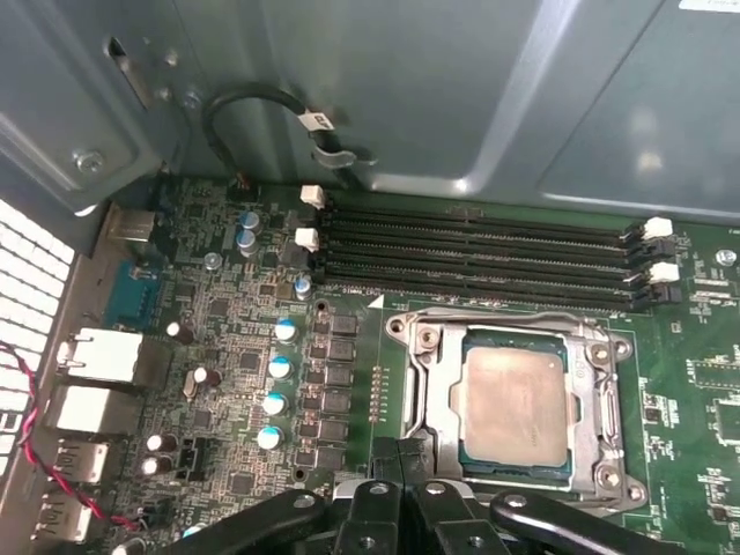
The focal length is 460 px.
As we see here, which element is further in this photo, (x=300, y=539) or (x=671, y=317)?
(x=671, y=317)

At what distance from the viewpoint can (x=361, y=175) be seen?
209mm

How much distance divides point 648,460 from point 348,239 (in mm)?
149

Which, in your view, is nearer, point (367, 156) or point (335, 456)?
point (335, 456)

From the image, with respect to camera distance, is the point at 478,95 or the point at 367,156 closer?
the point at 478,95

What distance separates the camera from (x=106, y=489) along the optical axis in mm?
162

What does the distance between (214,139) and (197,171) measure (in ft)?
0.13

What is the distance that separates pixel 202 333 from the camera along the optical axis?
0.620 ft

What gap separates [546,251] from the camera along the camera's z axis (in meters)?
0.20

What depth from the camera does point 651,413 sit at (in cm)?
18.2

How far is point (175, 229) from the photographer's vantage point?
0.20 metres

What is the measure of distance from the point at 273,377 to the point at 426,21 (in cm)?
13.2

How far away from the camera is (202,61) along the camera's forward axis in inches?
5.90

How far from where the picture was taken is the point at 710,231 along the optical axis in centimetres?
21.0

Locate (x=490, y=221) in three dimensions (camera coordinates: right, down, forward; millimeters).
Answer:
(56, -28, 206)

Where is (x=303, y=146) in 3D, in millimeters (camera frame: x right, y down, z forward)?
(-26, -56, 189)

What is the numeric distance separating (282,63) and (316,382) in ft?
0.38
